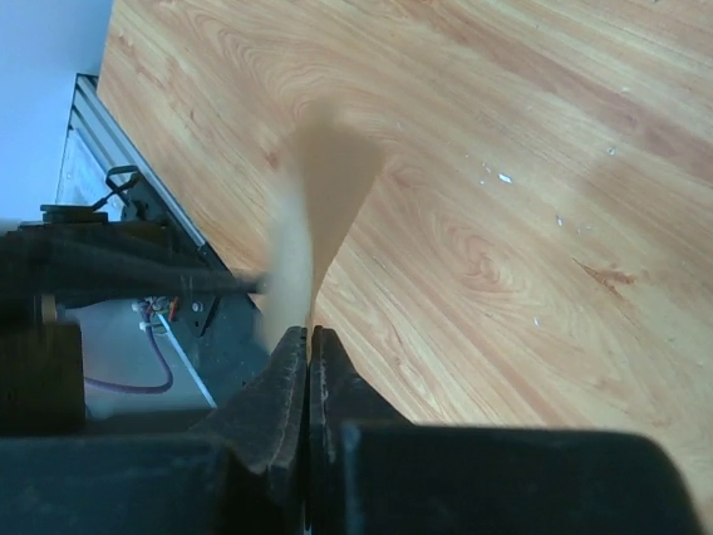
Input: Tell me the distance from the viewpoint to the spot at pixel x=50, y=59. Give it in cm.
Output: 63.5 cm or so.
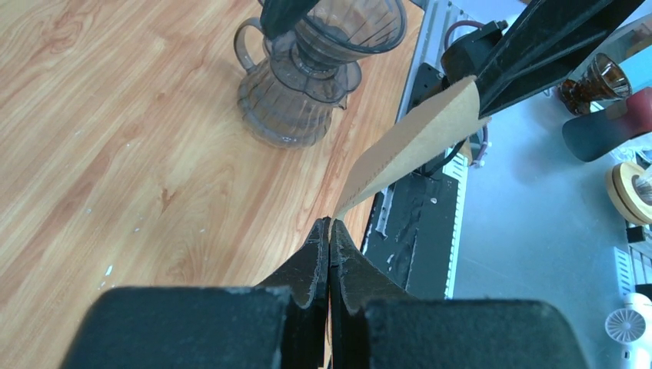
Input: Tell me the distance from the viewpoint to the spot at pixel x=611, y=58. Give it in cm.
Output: 66.3 cm or so.
